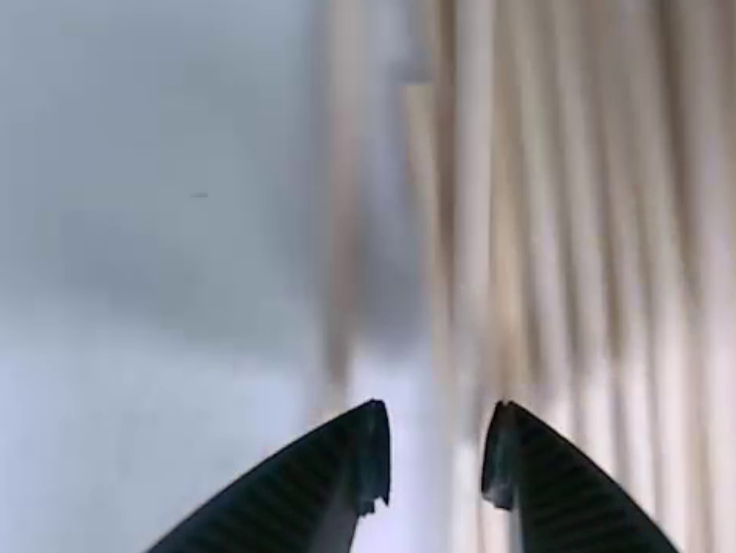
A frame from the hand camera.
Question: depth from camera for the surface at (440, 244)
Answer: 13.7 cm

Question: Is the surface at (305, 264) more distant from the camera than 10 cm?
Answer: yes

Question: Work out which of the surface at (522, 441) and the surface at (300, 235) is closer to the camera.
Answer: the surface at (522, 441)

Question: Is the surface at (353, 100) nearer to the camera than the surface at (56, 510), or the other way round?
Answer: the surface at (353, 100)

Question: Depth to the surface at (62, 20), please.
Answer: 12.4 cm

